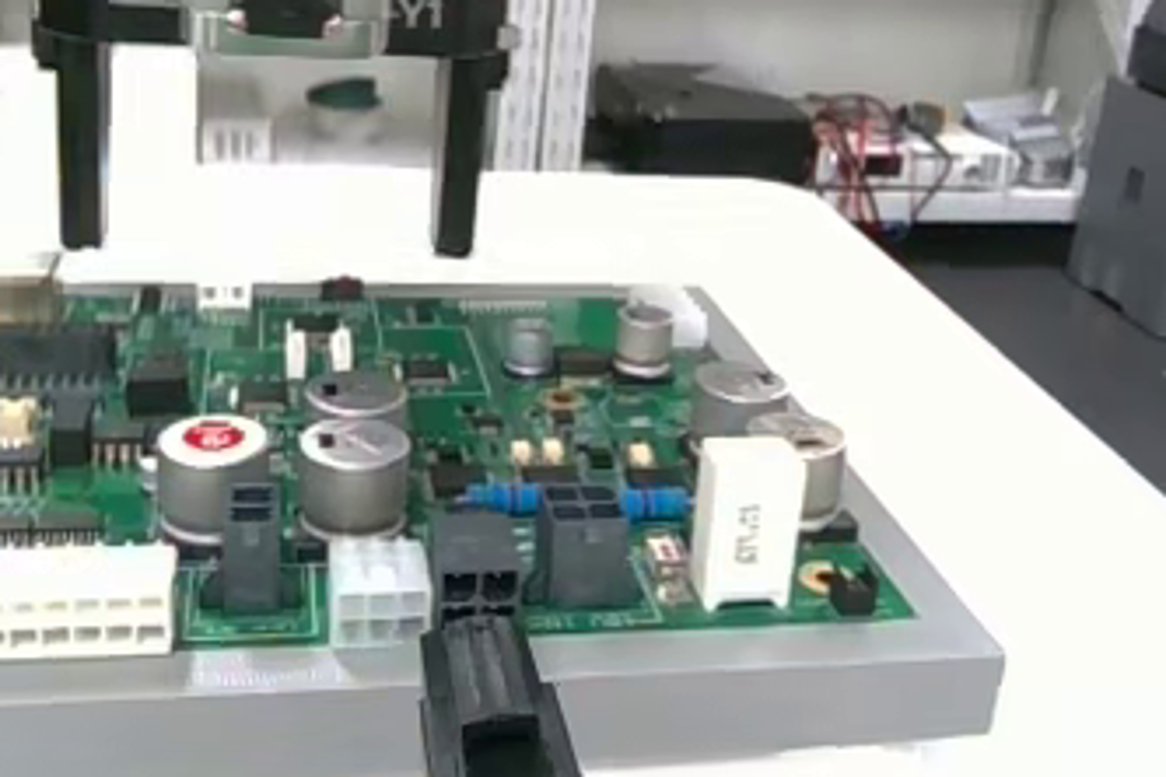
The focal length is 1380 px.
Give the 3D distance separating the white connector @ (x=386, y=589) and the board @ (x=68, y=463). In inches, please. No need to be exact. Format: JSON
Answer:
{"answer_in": 3}
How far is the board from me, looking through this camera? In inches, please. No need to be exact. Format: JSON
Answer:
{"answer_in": 10}
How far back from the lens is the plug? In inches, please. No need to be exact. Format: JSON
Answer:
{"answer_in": 5}
